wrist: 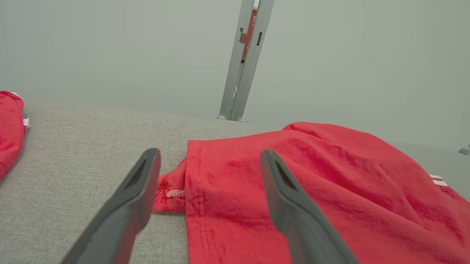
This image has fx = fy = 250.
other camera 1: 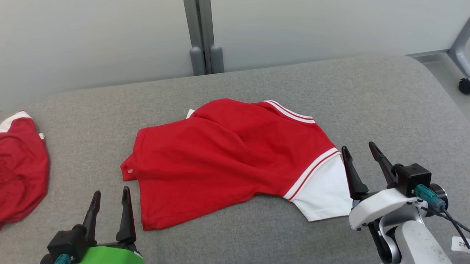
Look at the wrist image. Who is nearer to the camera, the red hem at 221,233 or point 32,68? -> the red hem at 221,233
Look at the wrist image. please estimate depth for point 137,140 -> 32.9 centimeters
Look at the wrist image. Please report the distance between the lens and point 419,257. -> 23.4 centimeters
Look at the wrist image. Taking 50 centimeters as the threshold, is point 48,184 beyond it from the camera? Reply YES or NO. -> NO
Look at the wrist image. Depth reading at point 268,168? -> 9.6 centimeters
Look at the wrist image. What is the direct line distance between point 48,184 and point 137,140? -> 12.4 centimeters
